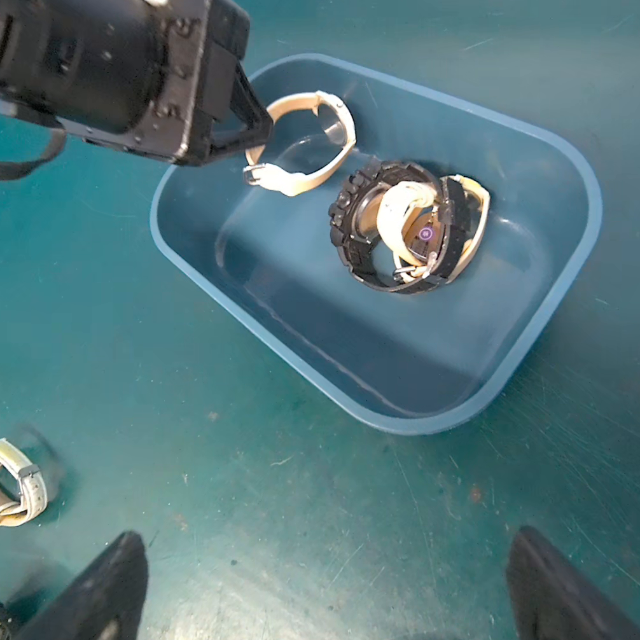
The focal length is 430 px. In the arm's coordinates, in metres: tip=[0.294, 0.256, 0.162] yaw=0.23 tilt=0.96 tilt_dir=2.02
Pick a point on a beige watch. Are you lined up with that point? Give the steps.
Beige watch: at (4, 511)
Spot straight below the gripper: (409, 562)
Gap right in the image ≈ -0.269 m
Gap up in the image ≈ 0.025 m
Image right, in the arm's axes = (cos(yaw), sin(yaw)) = (cos(0.23), sin(0.23)) = (0.974, 0.228)
Image up, in the arm's axes = (-sin(yaw), cos(yaw)) = (-0.228, 0.974)
Move = gap right × image right + gap up × image up = -0.269 × (0.974, 0.228) + 0.025 × (-0.228, 0.974) = (-0.268, -0.037) m
Target = tip + move = (0.294, 0.256) + (-0.268, -0.037) = (0.026, 0.219) m
Length of the move = √((-0.268)² + (-0.037)²) = 0.271 m
Lined up (within 0.02 m)? 0.271 ≥ 0.02, so no
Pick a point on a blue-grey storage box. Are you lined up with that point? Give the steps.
Blue-grey storage box: at (411, 360)
Spot straight below the gripper: (409, 562)
Gap right in the image ≈ 0.011 m
Gap up in the image ≈ 0.102 m
Image right, in the arm's axes = (cos(yaw), sin(yaw)) = (cos(0.23), sin(0.23)) = (0.974, 0.228)
Image up, in the arm's axes = (-sin(yaw), cos(yaw)) = (-0.228, 0.974)
Move = gap right × image right + gap up × image up = 0.011 × (0.974, 0.228) + 0.102 × (-0.228, 0.974) = (-0.013, 0.102) m
Target = tip + move = (0.294, 0.256) + (-0.013, 0.102) = (0.281, 0.358) m
Length of the move = √((-0.013)² + 0.102²) = 0.103 m
Lined up (within 0.02 m)? 0.103 ≥ 0.02, so no
